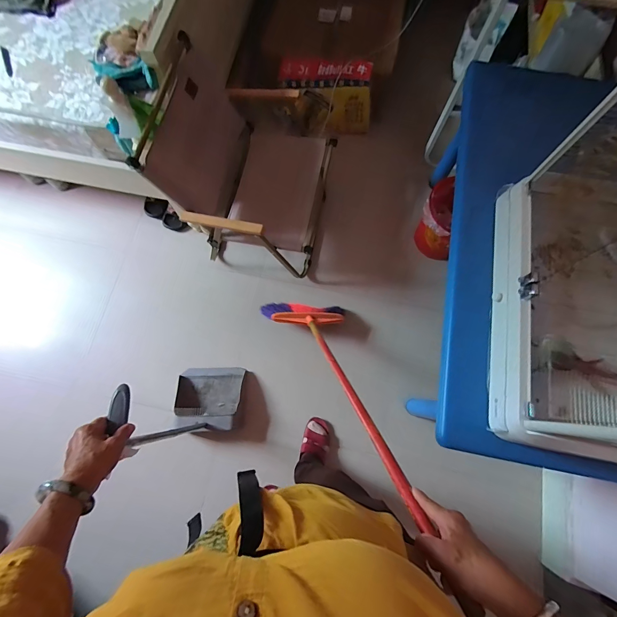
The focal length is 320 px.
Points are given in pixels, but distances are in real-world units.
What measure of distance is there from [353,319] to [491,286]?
2.092 feet

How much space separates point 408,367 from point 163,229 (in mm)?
1332

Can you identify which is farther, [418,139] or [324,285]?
[418,139]

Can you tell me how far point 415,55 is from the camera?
154.3cm

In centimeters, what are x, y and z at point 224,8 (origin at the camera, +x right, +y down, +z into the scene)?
(-29.3, -104.6, 113.3)

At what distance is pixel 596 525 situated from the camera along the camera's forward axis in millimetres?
1008

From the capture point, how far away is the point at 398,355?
1.338m

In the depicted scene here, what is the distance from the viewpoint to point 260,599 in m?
0.221

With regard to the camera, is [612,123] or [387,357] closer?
[612,123]

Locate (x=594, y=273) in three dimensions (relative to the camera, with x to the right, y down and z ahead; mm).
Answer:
(750, -93, 852)

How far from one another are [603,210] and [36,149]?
66.28 inches

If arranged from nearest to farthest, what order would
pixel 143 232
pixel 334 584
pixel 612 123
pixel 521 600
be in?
1. pixel 334 584
2. pixel 521 600
3. pixel 612 123
4. pixel 143 232

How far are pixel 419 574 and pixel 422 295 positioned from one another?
117.9 cm

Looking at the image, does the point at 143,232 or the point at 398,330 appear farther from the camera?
the point at 143,232

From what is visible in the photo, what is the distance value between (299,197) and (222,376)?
756 millimetres

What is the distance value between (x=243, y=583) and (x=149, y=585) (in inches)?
2.67

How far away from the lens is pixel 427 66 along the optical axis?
1565 mm

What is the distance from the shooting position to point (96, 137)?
0.993 metres

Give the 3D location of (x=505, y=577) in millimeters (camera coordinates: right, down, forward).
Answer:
(208, 284, 342)

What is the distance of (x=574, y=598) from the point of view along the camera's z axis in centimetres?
118.4

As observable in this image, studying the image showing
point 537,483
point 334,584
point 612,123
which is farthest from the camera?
point 537,483

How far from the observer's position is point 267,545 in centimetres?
32.0

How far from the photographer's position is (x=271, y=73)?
60.16 inches
